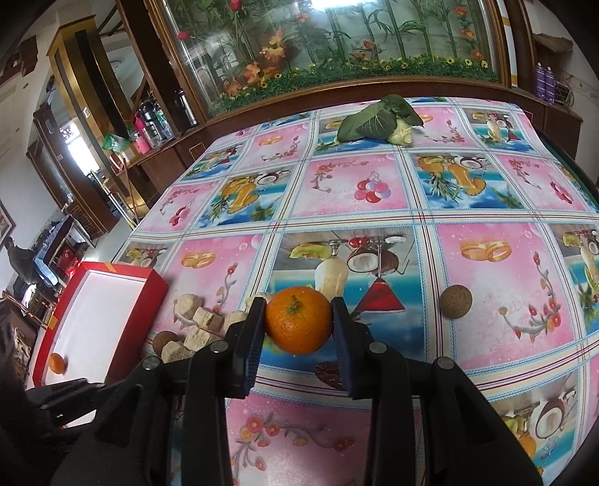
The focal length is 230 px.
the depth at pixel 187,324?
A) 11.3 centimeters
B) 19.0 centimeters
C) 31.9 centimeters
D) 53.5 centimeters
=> B)
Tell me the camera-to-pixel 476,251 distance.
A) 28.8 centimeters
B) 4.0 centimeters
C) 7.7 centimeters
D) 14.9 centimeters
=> D)
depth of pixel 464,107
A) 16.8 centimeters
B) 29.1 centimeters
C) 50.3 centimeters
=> B)
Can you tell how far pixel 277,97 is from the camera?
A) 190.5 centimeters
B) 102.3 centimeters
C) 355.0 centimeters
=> B)
